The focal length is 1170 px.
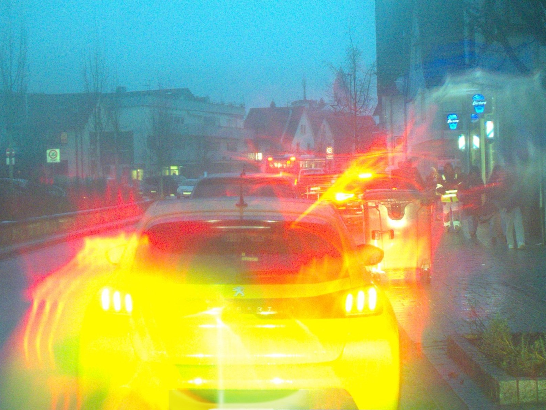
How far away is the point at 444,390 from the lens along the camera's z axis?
339 inches

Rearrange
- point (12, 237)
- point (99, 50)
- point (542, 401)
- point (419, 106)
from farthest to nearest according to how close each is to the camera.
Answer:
point (419, 106), point (99, 50), point (12, 237), point (542, 401)

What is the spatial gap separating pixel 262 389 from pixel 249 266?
2.06 feet

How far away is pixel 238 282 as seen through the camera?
5747 millimetres

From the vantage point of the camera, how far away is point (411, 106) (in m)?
61.5

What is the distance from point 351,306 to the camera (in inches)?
230

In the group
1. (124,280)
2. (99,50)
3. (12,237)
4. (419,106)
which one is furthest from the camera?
(419,106)

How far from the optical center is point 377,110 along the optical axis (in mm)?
36763

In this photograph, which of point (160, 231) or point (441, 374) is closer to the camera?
point (160, 231)

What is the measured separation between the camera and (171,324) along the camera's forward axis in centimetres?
571

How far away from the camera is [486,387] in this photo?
28.4 feet

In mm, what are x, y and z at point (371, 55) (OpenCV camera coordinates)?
(3057, -4625, 36387)

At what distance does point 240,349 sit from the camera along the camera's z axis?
5654 mm

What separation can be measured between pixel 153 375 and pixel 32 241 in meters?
21.9

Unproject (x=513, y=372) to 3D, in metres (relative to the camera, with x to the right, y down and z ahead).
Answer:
(1.71, 1.18, 8.30)

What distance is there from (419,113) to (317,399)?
5665 cm

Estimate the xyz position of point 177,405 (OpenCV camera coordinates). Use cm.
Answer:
(-46, 96, 564)

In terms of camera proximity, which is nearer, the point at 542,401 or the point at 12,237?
the point at 542,401

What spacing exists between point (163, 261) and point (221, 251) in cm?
29

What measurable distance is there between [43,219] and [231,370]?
76.5ft

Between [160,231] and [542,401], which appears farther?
[542,401]

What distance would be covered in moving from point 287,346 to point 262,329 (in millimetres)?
149

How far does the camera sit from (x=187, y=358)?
18.7 ft
